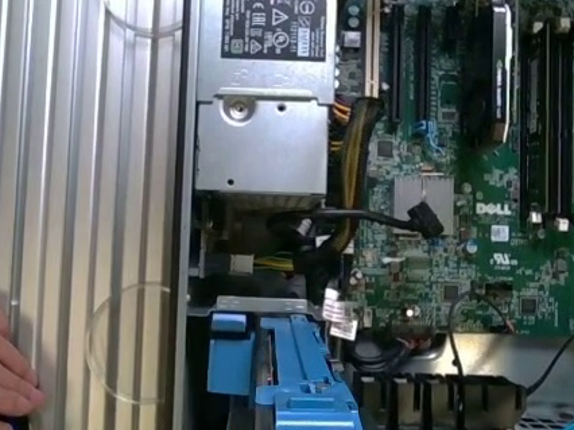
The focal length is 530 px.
Need depth of the spot at pixel <11, 314> from the camera.
Answer: ~41.2 cm
Need depth of the spot at pixel <357, 200> from the camera.
Answer: ~32.5 cm
Need depth of the ribbed silver panel located at <46, 165> from the camera.
Answer: ~42.1 cm
Need depth of the large grey power-supply box located at <262, 136> from the camera.
Answer: ~25.5 cm
Need depth of the spot at pixel <185, 337> from the camera.
Answer: ~24.3 cm
Need depth of the spot at pixel <476, 240> from the camera.
Answer: ~40.5 cm
